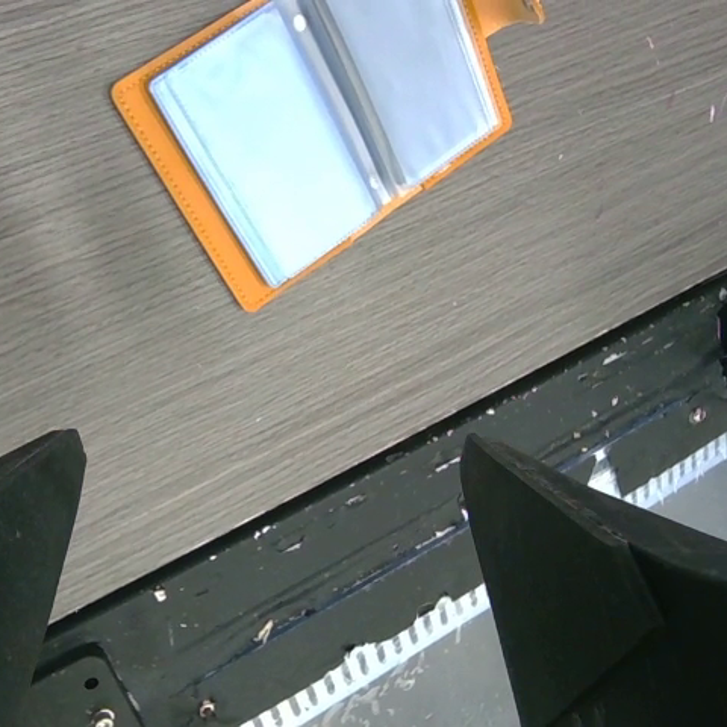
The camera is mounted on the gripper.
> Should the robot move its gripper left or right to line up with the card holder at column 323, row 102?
right
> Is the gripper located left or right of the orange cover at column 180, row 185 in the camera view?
right
